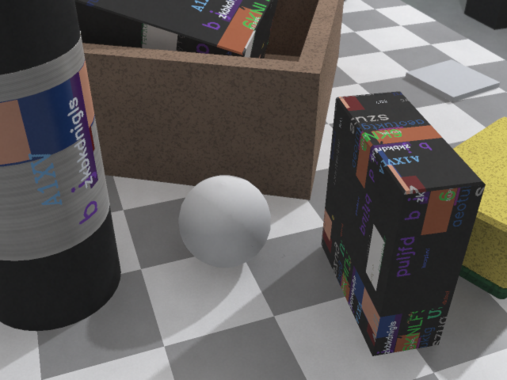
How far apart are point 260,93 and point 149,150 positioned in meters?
0.07

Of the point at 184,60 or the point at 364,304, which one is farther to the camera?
the point at 184,60

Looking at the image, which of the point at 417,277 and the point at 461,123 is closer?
the point at 417,277

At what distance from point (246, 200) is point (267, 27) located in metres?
0.15

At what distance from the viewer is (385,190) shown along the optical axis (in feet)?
0.67

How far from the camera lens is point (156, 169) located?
13.01 inches

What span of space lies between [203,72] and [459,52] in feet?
0.95

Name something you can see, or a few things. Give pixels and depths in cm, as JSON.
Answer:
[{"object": "ball", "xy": [224, 221], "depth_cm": 25.1}, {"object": "tile", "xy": [452, 80], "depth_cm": 43.8}]

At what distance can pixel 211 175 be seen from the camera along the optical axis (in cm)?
32.5

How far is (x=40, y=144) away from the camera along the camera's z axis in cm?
20.0

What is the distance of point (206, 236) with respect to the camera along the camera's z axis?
0.829 feet

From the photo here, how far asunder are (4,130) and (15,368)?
0.10 metres

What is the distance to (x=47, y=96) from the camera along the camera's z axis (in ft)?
0.63

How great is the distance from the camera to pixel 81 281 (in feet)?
0.79

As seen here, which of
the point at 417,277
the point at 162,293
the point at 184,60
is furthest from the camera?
the point at 184,60

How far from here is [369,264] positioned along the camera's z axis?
227mm

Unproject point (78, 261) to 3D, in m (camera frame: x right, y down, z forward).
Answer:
(-0.070, 0.029, 0.234)

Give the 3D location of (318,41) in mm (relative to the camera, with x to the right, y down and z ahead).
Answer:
(34, -79, 311)
